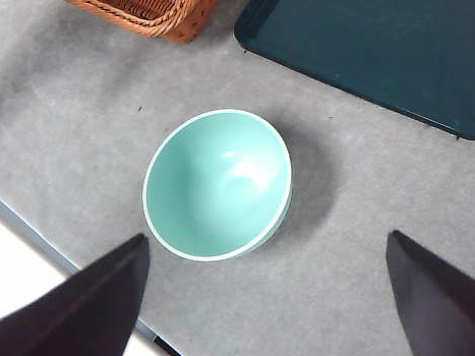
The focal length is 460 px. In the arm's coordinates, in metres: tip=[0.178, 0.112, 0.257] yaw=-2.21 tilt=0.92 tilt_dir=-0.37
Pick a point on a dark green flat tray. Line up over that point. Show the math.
Dark green flat tray: pixel (407, 20)
Where the gripper would land: (377, 336)
Offset right in the picture ≈ 0.055 m
Offset up in the picture ≈ 0.258 m
Picture right, in the arm's axes = (cos(yaw), sin(yaw)) = (cos(-2.21), sin(-2.21)) = (-0.597, -0.803)
Picture up, in the arm's axes = (-sin(yaw), cos(yaw)) = (0.803, -0.597)
Move = offset right × picture right + offset up × picture up = 0.055 × (-0.597, -0.803) + 0.258 × (0.803, -0.597) = (0.174, -0.198) m
New position = tip + move = (0.178, 0.112) + (0.174, -0.198) = (0.352, -0.086) m
Distance to move = √(0.174² + (-0.198)²) = 0.264 m
Lined up before moving (within 0.02 m)? 0.264 ≥ 0.02, so no
